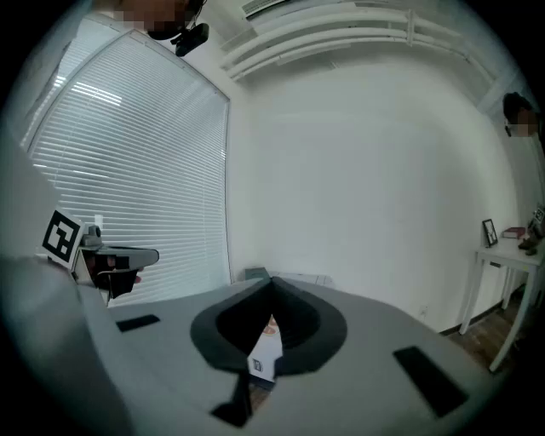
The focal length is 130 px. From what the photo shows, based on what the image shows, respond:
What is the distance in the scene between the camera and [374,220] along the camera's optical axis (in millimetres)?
691

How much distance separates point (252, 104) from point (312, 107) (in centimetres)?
75.3

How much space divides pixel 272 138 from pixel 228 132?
0.384 m

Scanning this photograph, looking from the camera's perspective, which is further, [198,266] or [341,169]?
[341,169]

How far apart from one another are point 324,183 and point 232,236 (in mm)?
745

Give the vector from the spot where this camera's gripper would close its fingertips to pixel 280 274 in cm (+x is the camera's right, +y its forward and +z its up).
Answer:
(6.8, 81.7, -38.6)

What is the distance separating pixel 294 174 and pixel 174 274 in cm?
99.4

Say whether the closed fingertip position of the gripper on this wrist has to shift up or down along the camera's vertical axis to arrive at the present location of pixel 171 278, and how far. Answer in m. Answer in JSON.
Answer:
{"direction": "down", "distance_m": 0.249}

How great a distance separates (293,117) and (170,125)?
0.958 m

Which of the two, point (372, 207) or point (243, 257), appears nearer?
point (372, 207)

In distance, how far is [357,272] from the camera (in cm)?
71.6

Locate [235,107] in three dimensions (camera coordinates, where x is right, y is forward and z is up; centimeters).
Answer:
(-36.5, 101.5, 107.4)

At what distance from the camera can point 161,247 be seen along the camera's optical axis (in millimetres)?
488

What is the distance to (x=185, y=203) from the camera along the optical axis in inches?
24.59

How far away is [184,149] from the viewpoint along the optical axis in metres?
0.622

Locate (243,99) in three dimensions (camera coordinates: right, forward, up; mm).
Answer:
(-326, 1144, 1342)

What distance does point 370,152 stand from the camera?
0.705 meters

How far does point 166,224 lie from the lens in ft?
1.726

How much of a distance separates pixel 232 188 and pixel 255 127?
0.748 metres

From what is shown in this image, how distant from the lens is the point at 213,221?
779 millimetres

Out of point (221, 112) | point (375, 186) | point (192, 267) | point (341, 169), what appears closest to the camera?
point (192, 267)

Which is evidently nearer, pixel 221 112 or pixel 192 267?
pixel 192 267

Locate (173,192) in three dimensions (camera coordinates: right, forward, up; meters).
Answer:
(-0.517, 0.567, 0.129)

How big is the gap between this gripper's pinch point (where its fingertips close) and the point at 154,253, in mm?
208

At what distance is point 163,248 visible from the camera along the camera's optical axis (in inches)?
19.52

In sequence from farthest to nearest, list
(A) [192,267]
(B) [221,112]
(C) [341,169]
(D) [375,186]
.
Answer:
1. (B) [221,112]
2. (C) [341,169]
3. (D) [375,186]
4. (A) [192,267]

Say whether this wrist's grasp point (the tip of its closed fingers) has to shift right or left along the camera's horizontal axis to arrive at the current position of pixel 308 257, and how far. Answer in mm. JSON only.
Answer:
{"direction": "right", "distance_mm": 263}
